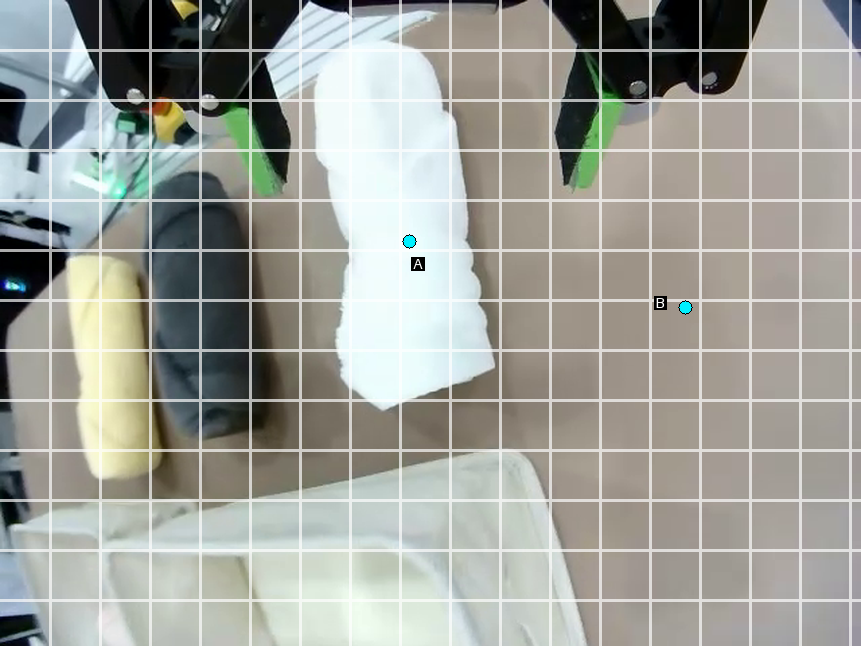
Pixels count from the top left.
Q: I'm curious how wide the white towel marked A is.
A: 7.5 cm
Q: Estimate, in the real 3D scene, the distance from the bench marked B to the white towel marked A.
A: 15.6 cm
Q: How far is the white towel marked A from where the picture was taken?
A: 24.9 cm
